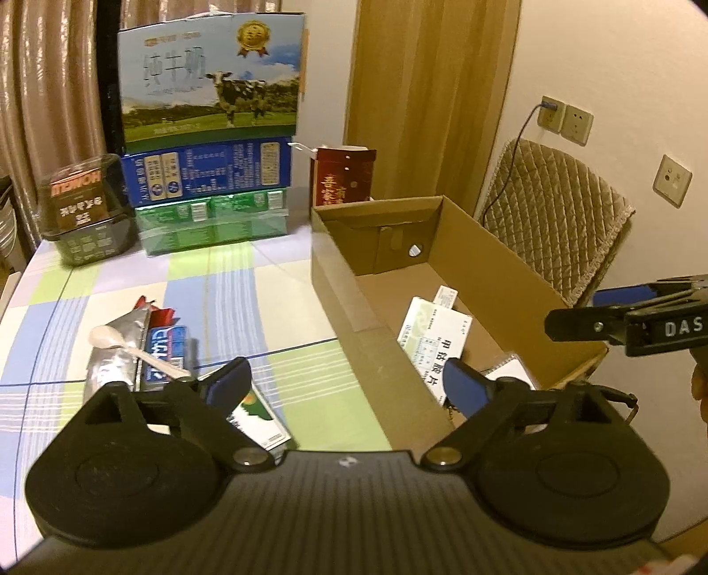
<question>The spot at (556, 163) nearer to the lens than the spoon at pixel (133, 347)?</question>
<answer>no</answer>
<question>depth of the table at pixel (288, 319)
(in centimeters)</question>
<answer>44.4 centimeters</answer>
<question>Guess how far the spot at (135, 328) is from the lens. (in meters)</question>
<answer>0.330 meters</answer>
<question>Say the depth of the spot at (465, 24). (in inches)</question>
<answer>24.3 inches</answer>
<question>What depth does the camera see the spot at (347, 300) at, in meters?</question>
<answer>0.347 meters</answer>
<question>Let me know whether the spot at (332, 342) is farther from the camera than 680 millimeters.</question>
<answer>no</answer>
